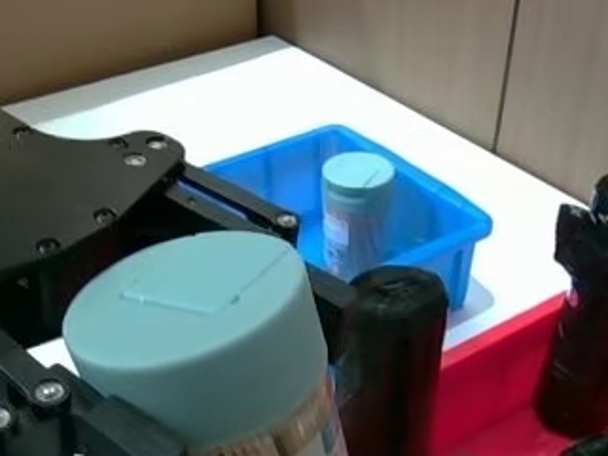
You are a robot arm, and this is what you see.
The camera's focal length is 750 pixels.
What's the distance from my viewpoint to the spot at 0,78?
79.5 cm
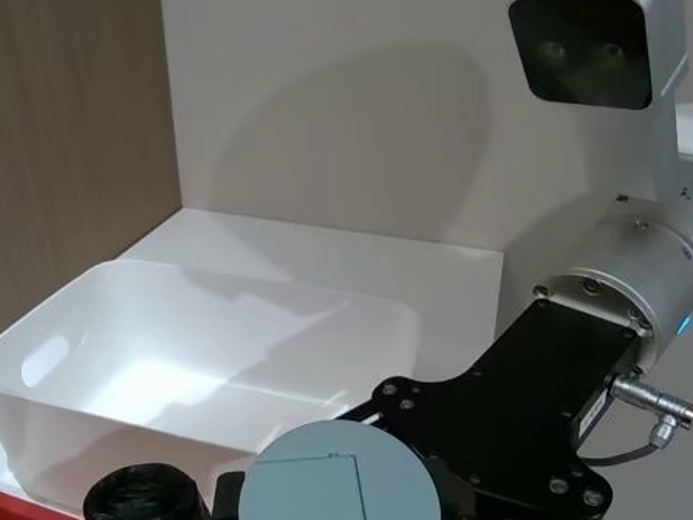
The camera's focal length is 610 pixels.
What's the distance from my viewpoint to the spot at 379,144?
80.6 cm
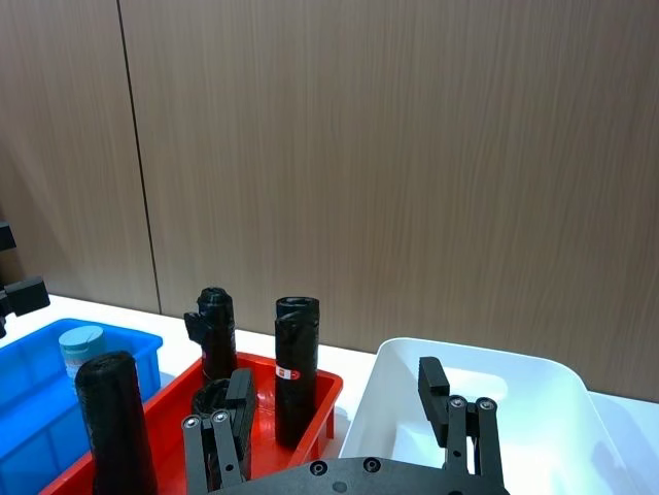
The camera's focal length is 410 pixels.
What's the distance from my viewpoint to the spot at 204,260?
68.2 cm
